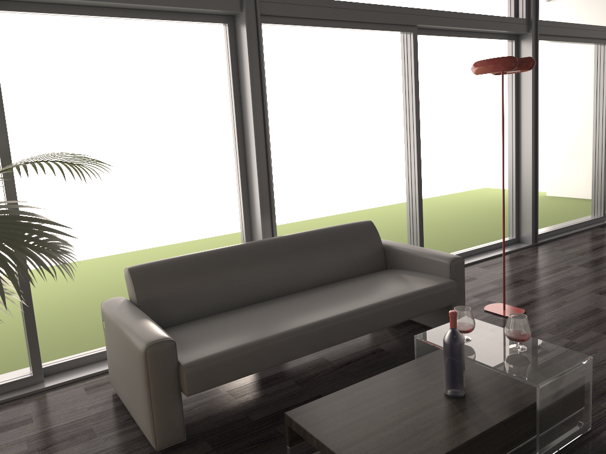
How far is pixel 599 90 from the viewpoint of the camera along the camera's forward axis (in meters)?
6.40

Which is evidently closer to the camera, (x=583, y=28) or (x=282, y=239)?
(x=282, y=239)

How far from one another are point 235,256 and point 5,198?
135cm

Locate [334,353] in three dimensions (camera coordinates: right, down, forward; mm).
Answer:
(199, 926, 3299)

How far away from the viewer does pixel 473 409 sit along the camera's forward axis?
212 centimetres

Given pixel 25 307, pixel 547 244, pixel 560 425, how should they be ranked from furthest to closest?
pixel 547 244 → pixel 25 307 → pixel 560 425

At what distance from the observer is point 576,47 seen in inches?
322

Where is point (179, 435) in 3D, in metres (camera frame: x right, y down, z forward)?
(-0.56, 1.04, 2.39)

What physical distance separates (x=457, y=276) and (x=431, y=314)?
344 millimetres

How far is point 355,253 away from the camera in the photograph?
366 centimetres

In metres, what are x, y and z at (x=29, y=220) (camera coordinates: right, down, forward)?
(-0.96, 0.05, 1.85)

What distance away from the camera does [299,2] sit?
3.81m

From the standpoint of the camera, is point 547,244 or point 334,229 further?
point 547,244

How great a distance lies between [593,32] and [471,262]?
3.16 metres

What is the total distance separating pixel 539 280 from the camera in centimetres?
447

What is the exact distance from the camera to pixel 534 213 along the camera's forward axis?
222 inches

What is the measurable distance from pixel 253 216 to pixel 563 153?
22.0 feet

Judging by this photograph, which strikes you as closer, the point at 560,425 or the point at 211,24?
the point at 560,425

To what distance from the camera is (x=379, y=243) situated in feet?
12.5

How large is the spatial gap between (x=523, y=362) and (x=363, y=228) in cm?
168

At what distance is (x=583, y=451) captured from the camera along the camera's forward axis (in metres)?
2.20

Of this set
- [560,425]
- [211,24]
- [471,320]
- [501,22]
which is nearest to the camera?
[560,425]

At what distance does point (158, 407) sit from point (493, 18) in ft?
14.8
